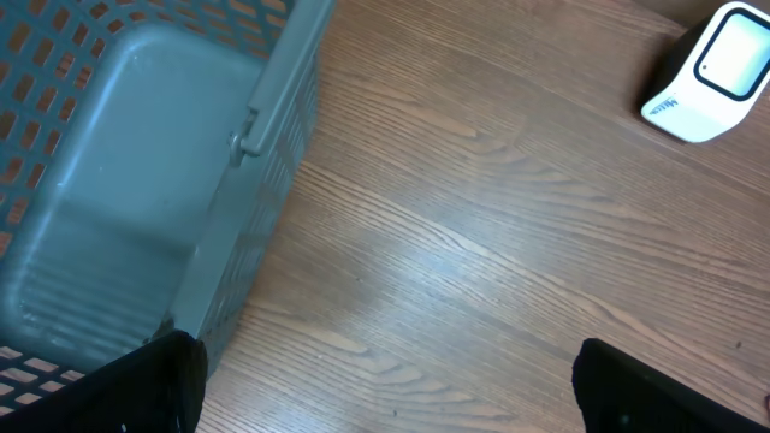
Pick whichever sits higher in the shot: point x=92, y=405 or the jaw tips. the jaw tips
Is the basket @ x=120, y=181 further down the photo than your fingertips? no
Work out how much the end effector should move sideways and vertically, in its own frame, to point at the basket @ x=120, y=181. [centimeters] left 29.3 centimeters / down 7.9 centimeters
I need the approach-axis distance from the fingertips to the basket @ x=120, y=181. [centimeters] 32.9 centimeters
